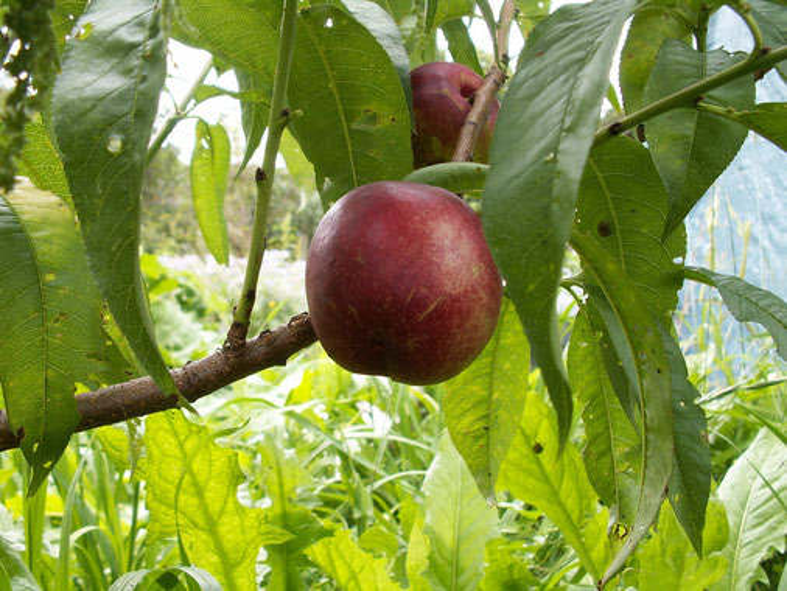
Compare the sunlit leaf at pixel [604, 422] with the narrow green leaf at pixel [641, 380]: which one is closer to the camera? narrow green leaf
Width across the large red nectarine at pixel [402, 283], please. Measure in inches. 2.5
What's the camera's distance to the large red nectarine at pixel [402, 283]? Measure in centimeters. 38.8
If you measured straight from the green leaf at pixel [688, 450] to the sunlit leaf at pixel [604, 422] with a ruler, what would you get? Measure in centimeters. 7.4
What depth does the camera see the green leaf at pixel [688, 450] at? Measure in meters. 0.423
